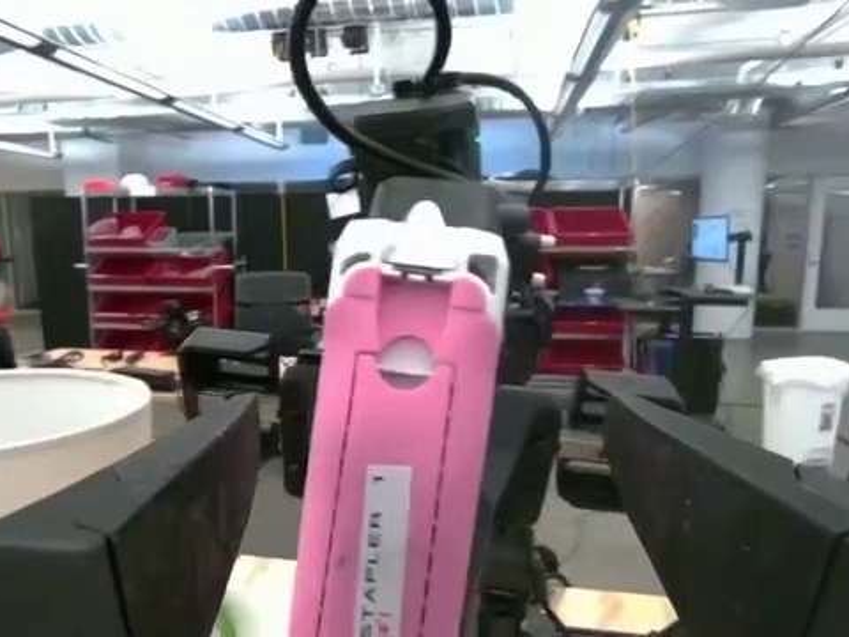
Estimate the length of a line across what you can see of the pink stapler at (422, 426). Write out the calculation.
Actual size ≈ 3.6 cm
Edge pixels: (315, 413), (487, 435)
Size in pixels = √((487 - 315)² + (435 - 413)²) = 173 px
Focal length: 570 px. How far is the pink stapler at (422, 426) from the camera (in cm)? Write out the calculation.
Depth = focal length × actual size / size in pixels = 570 × 3.6 / 173 = 11.9 cm
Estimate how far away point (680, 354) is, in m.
3.771
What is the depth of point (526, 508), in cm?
20.9
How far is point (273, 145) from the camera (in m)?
5.435
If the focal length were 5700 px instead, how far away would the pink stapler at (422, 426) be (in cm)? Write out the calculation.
Depth = focal length × actual size / size in pixels = 5700 × 3.6 / 173 = 118.6 cm
